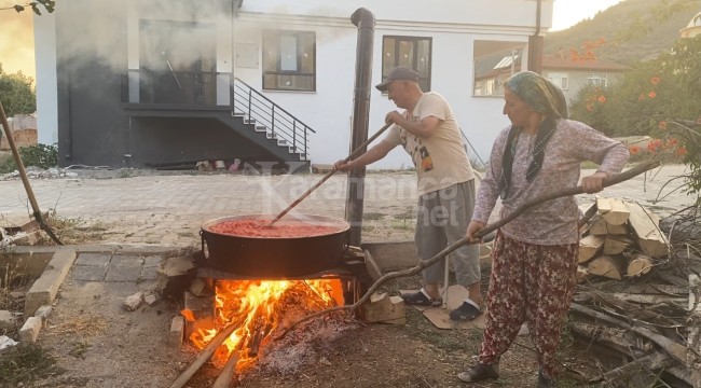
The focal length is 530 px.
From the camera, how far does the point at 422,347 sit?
382cm

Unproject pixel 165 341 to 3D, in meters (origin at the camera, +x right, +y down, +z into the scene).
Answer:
(-1.29, 1.03, 3.74)

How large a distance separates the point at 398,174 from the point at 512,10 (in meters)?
6.66

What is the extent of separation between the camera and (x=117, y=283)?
4375 millimetres

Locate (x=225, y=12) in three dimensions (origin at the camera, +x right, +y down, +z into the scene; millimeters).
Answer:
(-2952, -4307, 12664)

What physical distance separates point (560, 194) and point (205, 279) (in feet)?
8.41

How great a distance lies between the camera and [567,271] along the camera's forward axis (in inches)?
116

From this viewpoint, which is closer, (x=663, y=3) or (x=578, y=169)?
(x=578, y=169)

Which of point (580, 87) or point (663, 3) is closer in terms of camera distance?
point (663, 3)

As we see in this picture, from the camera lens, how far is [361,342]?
3.85 meters

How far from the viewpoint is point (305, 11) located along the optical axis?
1532 cm

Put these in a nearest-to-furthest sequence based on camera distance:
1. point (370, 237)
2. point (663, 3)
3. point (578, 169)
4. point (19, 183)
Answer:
point (578, 169) < point (663, 3) < point (370, 237) < point (19, 183)

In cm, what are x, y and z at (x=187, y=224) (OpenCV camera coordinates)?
(-203, 38, 664)

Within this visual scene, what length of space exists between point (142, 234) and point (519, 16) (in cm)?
1451

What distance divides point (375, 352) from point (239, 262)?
3.73 ft

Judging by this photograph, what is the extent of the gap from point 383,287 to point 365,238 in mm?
1070

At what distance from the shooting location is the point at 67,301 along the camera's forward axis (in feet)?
13.5

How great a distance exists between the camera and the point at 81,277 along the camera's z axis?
4.40 metres

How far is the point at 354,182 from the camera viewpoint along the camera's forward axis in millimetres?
5102

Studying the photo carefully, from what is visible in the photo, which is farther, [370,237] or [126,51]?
[126,51]

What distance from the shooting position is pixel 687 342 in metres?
3.02

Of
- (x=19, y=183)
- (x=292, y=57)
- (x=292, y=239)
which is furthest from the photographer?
(x=292, y=57)

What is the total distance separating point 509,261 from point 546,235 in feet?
1.01
